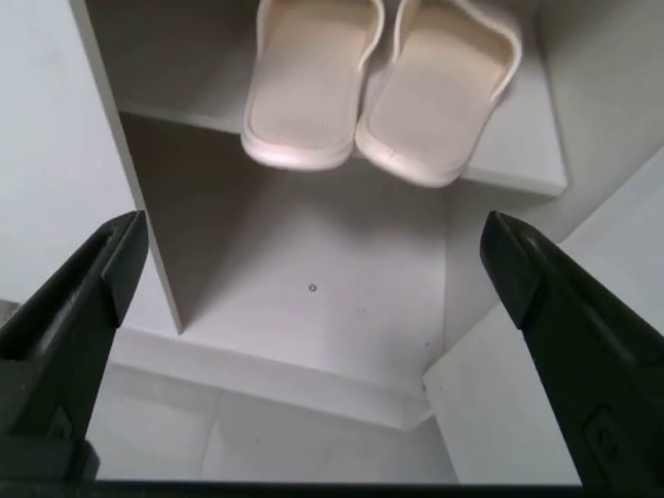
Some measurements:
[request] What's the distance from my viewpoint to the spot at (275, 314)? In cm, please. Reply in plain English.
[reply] The spot at (275, 314) lies at roughly 46.4 cm from the camera.
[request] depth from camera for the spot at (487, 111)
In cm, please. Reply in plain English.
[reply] The depth of the spot at (487, 111) is 30.9 cm.
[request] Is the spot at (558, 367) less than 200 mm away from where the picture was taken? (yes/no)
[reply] yes
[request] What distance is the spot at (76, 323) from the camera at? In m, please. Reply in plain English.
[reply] The spot at (76, 323) sits 0.081 m from the camera.
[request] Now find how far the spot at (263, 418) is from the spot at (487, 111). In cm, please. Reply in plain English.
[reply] The Euclidean distance from the spot at (487, 111) to the spot at (263, 418) measures 43.9 cm.
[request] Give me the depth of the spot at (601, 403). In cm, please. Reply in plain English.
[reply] Measured from the camera, the spot at (601, 403) is 8.4 cm away.
